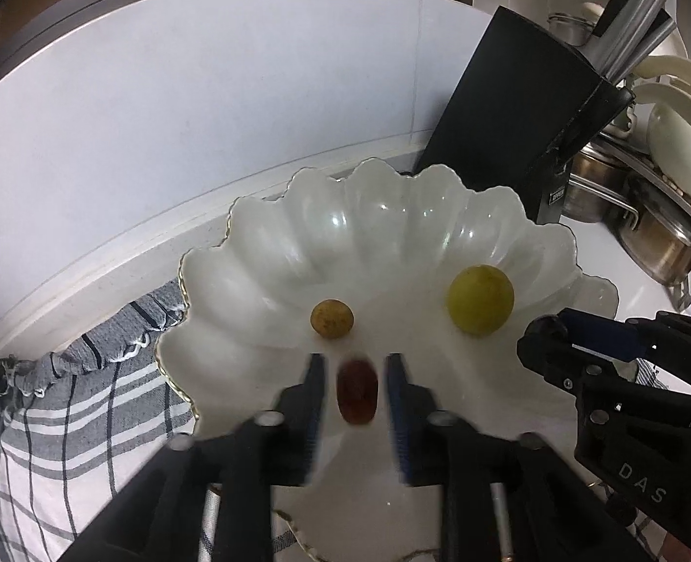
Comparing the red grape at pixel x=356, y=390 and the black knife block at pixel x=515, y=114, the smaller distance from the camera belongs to the red grape.
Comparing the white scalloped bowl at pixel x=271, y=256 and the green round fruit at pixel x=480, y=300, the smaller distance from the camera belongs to the green round fruit.
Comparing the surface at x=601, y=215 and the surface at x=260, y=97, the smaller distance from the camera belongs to the surface at x=260, y=97.
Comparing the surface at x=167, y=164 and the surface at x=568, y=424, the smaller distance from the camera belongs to the surface at x=568, y=424.
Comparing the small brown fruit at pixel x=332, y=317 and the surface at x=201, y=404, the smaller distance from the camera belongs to the surface at x=201, y=404.
